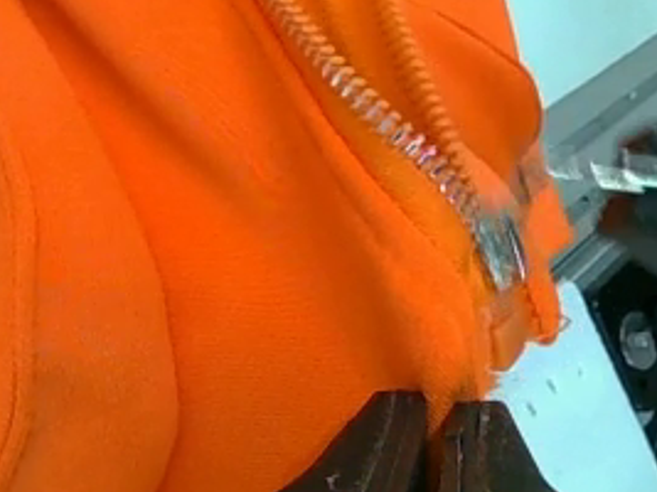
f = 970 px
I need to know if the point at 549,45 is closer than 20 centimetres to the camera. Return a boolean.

False

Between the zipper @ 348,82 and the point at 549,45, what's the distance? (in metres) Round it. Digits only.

0.33

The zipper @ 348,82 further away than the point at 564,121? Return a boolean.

False

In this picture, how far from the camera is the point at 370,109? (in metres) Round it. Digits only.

0.15

